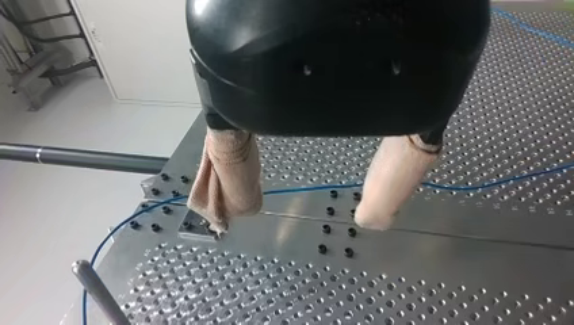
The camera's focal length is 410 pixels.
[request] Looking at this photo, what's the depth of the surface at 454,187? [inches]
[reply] 20.7 in
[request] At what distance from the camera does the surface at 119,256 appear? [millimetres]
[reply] 489 mm
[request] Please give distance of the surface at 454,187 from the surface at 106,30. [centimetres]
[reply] 169.3 cm
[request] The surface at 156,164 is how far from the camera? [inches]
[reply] 25.8 in
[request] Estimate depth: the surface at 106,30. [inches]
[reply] 68.8 in
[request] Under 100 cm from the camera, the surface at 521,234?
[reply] yes
